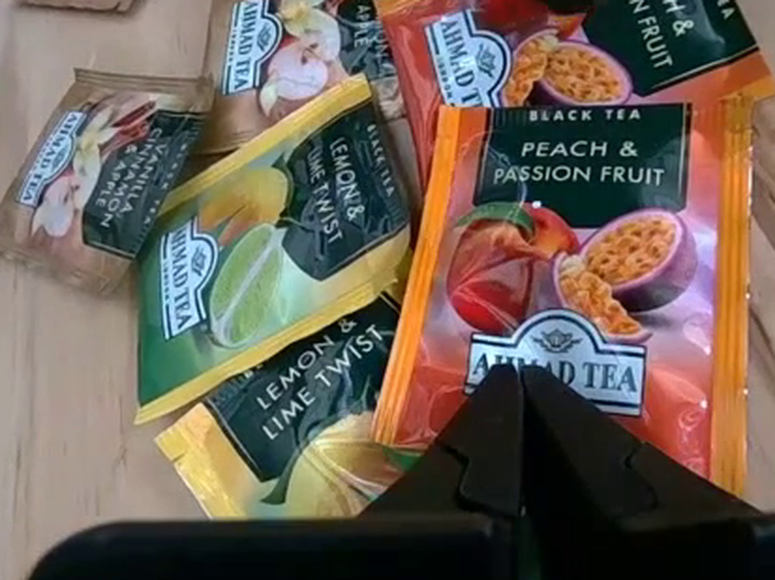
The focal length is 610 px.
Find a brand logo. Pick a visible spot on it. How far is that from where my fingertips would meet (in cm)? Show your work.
Where the fingertips would meet: at (527, 387), depth: about 10.9 cm
Brand logo: at (550, 344), depth: about 9.8 cm
Ahead = object depth - fingertip depth = 9.8 - 10.9 = -1.1 cm
Right of the fingertips: about 0.3 cm
Down from the fingertips: about -0.9 cm
Distance = sqrt(ahead^2 + right^2 + down^2) = sqrt((-1.1)^2 + 0.3^2 + (-0.9)^2) = 1.5 cm
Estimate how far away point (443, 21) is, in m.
0.129
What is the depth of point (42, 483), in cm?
12.5
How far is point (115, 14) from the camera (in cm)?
17.0
